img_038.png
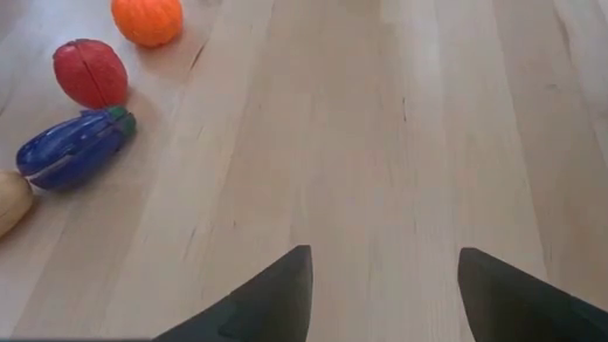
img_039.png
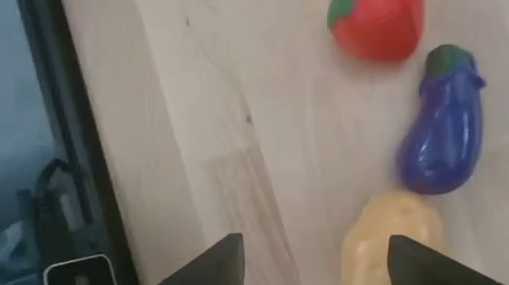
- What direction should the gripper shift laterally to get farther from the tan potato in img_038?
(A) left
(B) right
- (B) right
